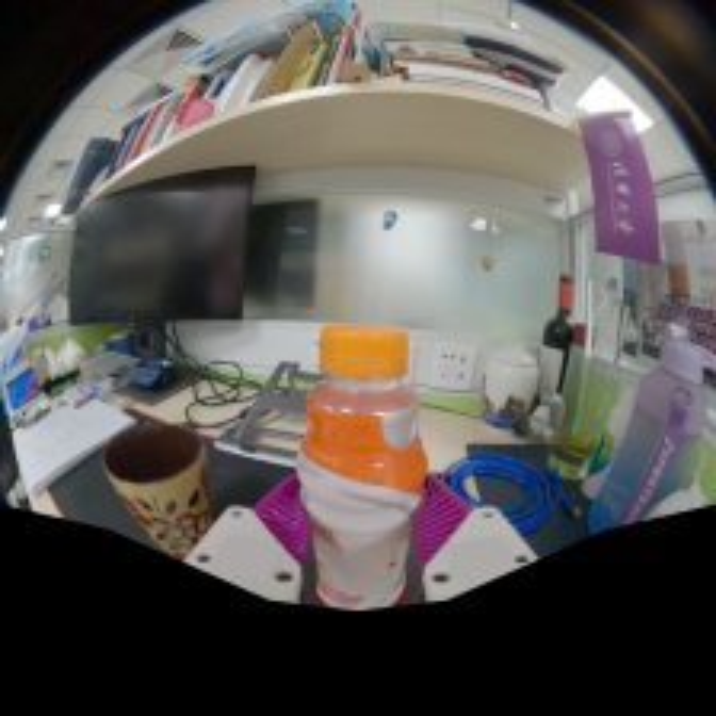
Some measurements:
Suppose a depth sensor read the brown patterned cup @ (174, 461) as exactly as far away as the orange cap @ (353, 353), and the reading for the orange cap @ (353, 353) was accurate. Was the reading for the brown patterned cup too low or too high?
too low
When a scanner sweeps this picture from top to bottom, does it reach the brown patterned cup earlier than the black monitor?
no
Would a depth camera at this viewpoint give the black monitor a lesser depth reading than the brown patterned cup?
no
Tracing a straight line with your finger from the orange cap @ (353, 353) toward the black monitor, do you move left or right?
left
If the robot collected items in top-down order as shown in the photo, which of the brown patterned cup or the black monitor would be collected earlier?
the black monitor
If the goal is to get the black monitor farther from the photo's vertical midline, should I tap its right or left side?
right
